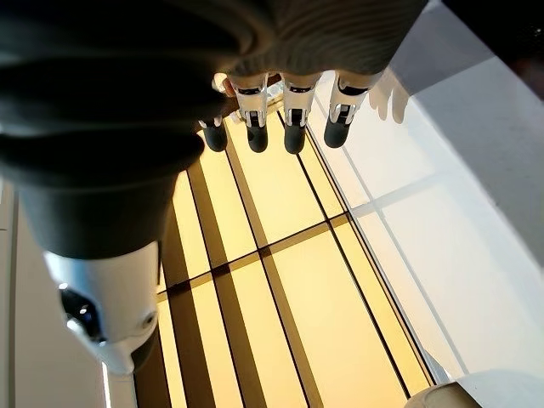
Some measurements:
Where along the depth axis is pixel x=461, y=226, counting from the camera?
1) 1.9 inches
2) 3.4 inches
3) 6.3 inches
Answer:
3) 6.3 inches
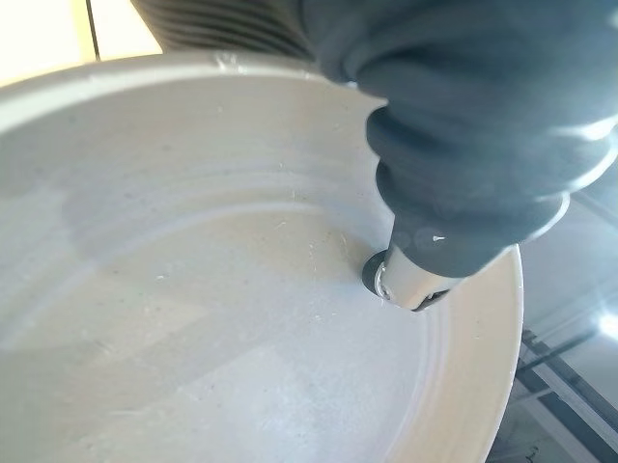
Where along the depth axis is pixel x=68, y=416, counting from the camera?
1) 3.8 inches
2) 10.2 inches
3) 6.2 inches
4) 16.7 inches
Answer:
1) 3.8 inches
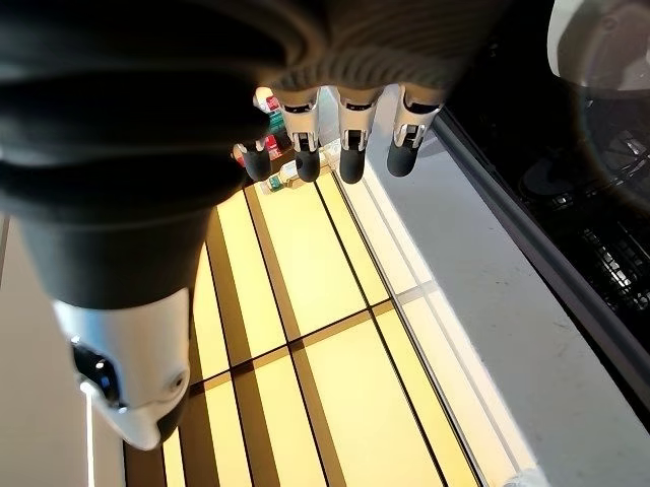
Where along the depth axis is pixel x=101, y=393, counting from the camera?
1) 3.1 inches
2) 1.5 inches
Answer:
1) 3.1 inches
